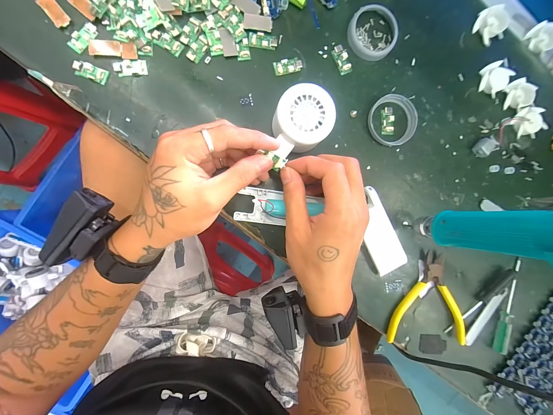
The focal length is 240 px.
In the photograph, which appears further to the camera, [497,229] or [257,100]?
[257,100]

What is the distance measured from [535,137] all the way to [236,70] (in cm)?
39.0

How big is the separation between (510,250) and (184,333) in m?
0.413

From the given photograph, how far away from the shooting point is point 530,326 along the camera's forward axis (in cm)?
34.2

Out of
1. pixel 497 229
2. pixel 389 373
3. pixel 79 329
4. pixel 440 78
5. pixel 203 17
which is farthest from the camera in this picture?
pixel 389 373

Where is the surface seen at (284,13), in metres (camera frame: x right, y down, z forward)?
(0.009, -0.220, 0.276)

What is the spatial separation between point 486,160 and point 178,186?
0.378 metres

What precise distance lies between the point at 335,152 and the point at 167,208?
0.196m

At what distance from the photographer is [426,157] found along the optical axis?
30.9 cm

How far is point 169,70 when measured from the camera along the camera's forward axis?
264 millimetres

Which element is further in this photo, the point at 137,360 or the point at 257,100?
the point at 137,360

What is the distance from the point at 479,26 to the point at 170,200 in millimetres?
416

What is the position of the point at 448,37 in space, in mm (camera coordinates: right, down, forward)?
(216, -213, 307)

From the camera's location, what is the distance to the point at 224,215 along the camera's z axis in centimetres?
27.9

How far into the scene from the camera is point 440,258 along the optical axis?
30.8 cm

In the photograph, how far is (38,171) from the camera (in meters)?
0.811

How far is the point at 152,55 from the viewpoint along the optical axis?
0.262 m

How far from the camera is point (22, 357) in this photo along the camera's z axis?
23.0 centimetres

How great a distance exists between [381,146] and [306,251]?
172 mm

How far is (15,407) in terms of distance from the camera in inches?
8.90

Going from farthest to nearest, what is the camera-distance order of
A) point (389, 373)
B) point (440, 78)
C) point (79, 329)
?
point (389, 373) > point (440, 78) > point (79, 329)

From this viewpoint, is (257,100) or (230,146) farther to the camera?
(257,100)

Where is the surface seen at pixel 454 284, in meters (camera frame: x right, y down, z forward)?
(0.234, 0.102, 0.322)
